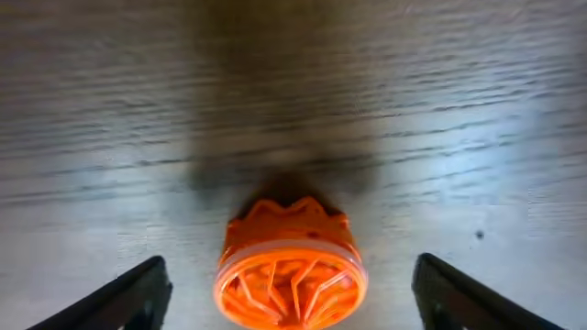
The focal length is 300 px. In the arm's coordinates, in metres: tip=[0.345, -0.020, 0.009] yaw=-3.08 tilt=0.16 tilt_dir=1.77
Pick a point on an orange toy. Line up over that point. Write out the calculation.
Orange toy: at (289, 273)
Where the gripper would land: (291, 271)
Offset right in the image ≈ -0.001 m
Offset up in the image ≈ 0.005 m
Image right, in the arm's axes = (cos(yaw), sin(yaw)) = (cos(-3.08), sin(-3.08)) = (-0.998, -0.062)
Image up, in the arm's axes = (-sin(yaw), cos(yaw)) = (0.062, -0.998)
Move = offset right × image right + offset up × image up = -0.001 × (-0.998, -0.062) + 0.005 × (0.062, -0.998) = (0.001, -0.005) m
Goal = tip + move = (0.345, -0.020) + (0.001, -0.005) = (0.346, -0.025) m
Length of the move = √(0.001² + (-0.005)²) = 0.005 m
Lined up already (within 0.02 m)? 0.005 < 0.02, so yes
